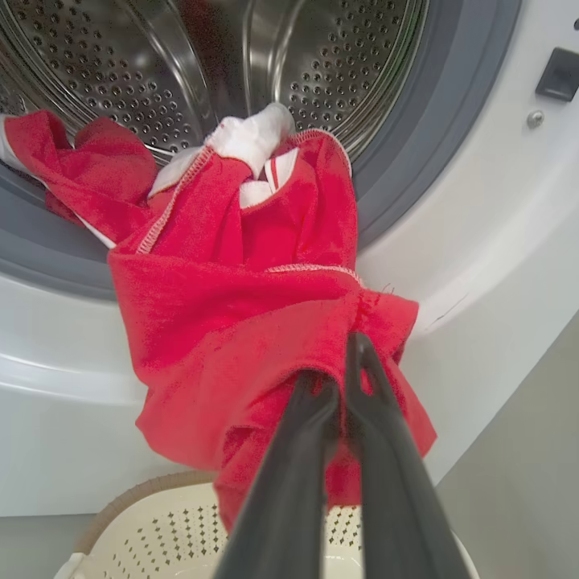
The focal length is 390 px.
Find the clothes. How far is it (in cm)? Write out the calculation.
Location: (227, 321)
Edge pixels: (126, 331), (356, 211)
Size in the image = sqrt((356 - 126)^2 + (331 - 211)^2) = 259 px
True size: about 12.4 cm
Depth = focal length * true size / size in the image = 390 * 12.4 / 259 = 18.7 cm
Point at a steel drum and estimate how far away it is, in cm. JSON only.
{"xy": [188, 49], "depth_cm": 41.1}
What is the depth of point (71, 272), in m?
0.23
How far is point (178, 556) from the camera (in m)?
0.37
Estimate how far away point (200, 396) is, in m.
0.16
